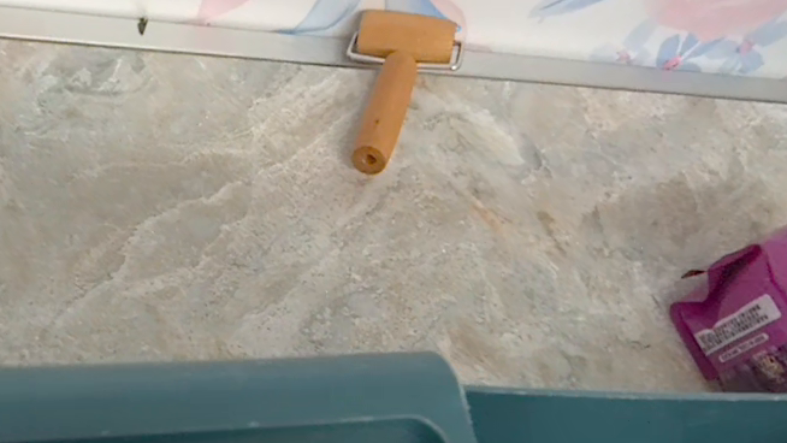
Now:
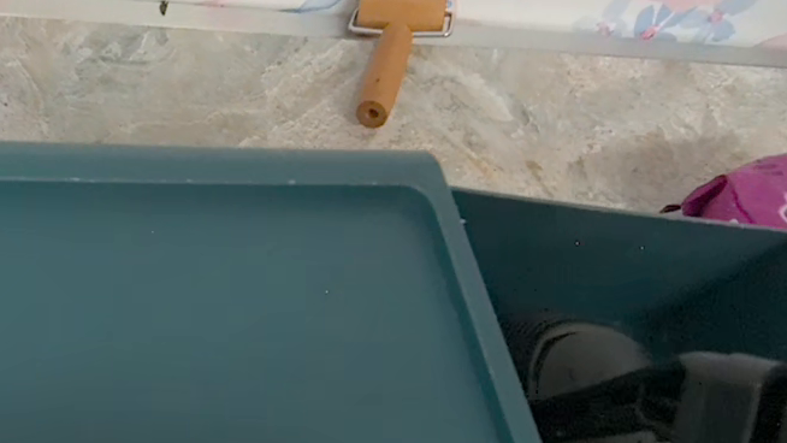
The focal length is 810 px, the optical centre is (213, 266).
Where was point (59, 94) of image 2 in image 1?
[17, 130]
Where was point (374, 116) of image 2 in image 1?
[372, 161]
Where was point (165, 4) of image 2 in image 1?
[144, 21]
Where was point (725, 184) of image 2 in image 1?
[757, 254]
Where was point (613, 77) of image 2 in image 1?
[633, 115]
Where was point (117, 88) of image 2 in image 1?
[83, 123]
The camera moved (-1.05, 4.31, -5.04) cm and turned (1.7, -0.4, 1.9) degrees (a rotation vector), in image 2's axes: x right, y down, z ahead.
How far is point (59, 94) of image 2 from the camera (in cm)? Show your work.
Match in image 1: (17, 130)
Lens distortion: small, but non-square pixels can throw off triangulation
Depth: about 46.4 cm
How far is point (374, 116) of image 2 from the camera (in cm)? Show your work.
Match in image 1: (372, 161)
Lens distortion: small, but non-square pixels can throw off triangulation
Depth: about 50.6 cm
